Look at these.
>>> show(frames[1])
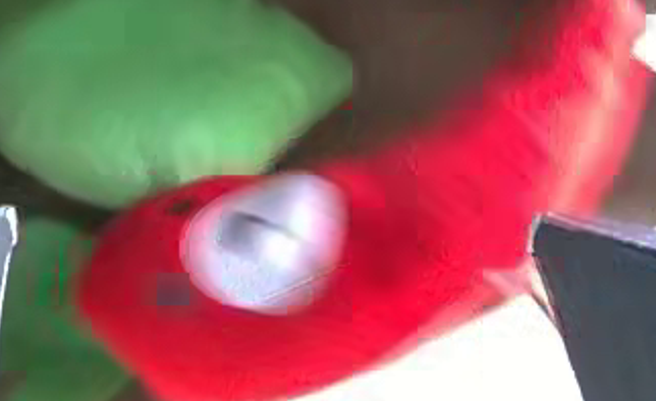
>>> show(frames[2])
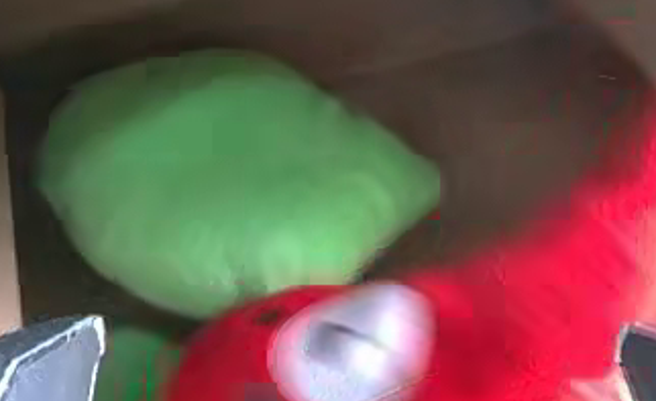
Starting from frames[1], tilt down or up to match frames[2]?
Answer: Up.
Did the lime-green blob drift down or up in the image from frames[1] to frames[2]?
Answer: Down.
